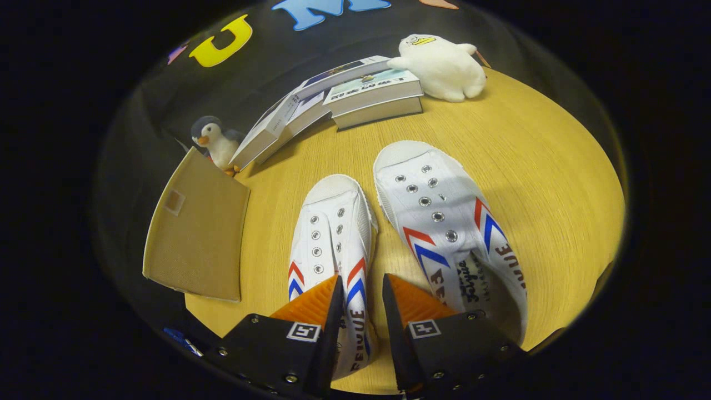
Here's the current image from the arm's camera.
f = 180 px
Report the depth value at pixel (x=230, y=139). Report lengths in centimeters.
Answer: 38.8
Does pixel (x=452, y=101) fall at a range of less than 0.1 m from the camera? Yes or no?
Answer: no
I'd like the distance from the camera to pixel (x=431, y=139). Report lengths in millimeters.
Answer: 223
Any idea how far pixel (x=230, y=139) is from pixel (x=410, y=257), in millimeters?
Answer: 550
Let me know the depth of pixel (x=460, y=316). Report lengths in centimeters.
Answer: 6.4
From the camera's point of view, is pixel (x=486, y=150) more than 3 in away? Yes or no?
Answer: yes
